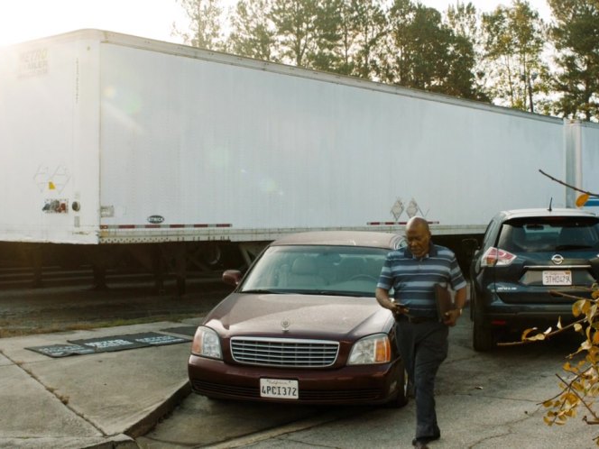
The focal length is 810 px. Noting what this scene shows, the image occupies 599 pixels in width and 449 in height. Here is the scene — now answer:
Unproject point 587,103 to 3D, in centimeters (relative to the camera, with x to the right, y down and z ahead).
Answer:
(1926, -811, 5306)

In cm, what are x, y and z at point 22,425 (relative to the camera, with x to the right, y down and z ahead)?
(-204, 148, 602)

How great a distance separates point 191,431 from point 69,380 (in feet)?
5.56

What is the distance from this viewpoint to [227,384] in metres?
6.44

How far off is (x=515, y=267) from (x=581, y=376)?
245 inches

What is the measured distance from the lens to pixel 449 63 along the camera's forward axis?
5529cm

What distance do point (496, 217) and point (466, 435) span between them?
4543 mm

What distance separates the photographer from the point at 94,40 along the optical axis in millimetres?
11764

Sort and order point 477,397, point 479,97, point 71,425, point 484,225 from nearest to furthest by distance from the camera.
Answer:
point 71,425
point 477,397
point 484,225
point 479,97

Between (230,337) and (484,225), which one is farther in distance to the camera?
(484,225)

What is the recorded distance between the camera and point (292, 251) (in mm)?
8237

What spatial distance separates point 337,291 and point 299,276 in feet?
1.57

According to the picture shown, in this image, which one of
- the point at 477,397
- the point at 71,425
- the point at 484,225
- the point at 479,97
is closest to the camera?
the point at 71,425

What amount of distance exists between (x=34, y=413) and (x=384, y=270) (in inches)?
115

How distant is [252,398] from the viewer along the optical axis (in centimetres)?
637

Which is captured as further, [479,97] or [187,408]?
[479,97]

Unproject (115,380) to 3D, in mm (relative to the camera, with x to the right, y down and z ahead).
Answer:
(-1686, 1440, 7486)

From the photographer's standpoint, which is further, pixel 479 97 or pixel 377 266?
pixel 479 97

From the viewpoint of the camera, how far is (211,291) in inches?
650

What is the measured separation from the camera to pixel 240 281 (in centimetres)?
815

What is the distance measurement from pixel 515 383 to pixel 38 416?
14.3 feet

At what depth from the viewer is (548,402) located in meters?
2.94

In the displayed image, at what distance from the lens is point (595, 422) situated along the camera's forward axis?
2753mm
